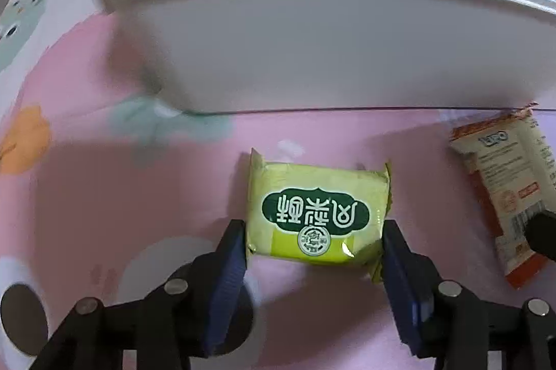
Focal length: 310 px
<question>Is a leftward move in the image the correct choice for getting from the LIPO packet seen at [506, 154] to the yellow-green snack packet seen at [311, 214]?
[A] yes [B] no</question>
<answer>[A] yes</answer>
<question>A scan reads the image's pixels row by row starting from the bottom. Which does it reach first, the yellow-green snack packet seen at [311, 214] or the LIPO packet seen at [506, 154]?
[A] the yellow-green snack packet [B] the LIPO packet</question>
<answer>[A] the yellow-green snack packet</answer>
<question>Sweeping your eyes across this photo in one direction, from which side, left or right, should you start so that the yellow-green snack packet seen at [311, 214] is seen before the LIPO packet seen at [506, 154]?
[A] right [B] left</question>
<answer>[B] left</answer>
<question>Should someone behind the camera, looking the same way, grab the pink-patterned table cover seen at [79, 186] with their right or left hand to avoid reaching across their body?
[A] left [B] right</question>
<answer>[A] left</answer>
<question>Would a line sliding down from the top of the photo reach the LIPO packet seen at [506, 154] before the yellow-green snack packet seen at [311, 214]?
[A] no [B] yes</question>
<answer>[B] yes</answer>
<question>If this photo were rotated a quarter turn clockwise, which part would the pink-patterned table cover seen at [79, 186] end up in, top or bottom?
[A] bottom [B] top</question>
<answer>[B] top</answer>
